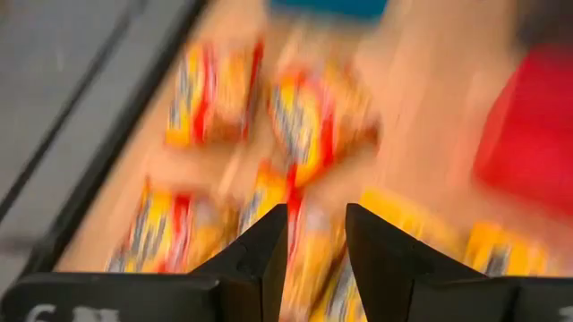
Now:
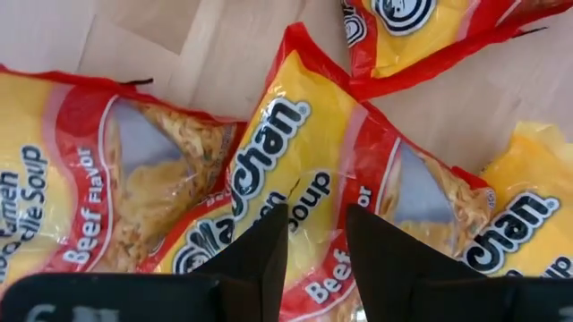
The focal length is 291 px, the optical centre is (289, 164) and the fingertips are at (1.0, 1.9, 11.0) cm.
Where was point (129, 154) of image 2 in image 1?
[199, 212]
